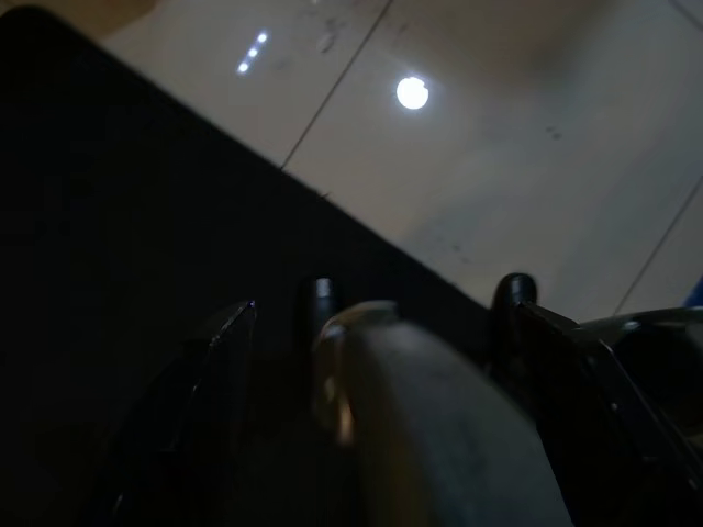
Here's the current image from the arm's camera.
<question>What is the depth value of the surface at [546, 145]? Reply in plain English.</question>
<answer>Maybe 67.9 cm.</answer>
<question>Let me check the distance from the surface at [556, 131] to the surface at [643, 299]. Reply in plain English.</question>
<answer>Around 33.0 cm, point to point.</answer>
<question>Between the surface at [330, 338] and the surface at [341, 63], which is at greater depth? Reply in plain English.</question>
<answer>The surface at [341, 63] is farther.</answer>
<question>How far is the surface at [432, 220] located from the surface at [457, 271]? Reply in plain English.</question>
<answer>About 9.1 cm apart.</answer>
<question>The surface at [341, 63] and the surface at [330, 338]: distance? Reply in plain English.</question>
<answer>Around 46.8 cm.</answer>
